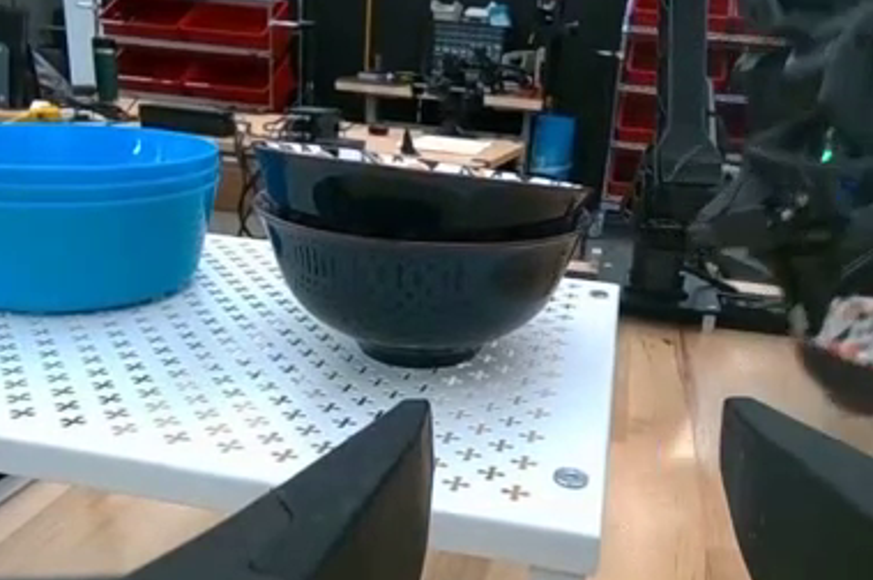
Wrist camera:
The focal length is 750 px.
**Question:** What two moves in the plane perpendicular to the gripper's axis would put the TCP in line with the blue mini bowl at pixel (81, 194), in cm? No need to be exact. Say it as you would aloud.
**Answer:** Seventeen centimetres left / zero centimetres up

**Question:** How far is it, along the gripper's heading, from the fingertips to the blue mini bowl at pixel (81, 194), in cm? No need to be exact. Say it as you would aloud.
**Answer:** Sixteen centimetres

